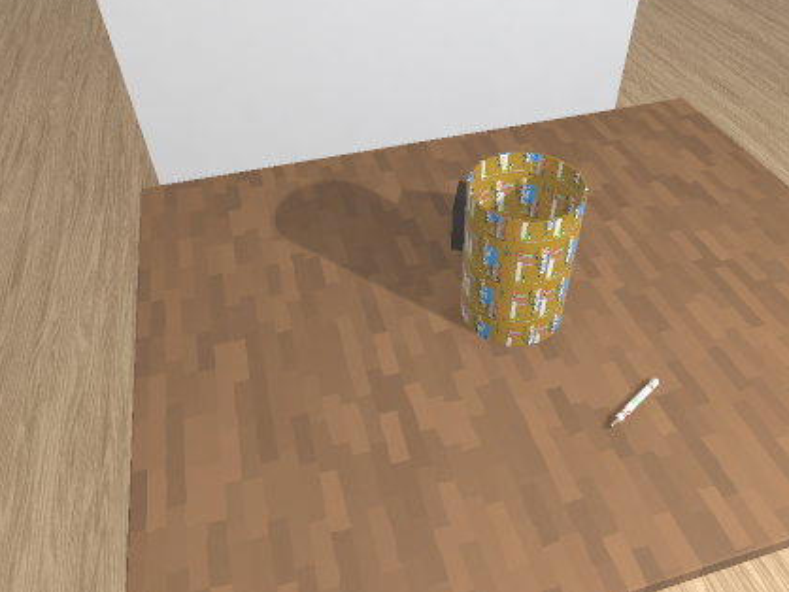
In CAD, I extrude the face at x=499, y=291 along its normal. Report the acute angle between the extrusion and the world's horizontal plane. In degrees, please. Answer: 0
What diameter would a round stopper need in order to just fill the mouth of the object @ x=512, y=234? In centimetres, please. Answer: 12.7
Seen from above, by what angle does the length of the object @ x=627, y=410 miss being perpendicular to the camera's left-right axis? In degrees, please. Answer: 51
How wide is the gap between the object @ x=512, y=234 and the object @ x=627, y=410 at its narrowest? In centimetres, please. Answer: 12.5
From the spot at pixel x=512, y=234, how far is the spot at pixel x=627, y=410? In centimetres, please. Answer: 24.0
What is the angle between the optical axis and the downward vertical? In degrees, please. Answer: 44
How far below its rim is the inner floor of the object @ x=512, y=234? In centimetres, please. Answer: 19.6
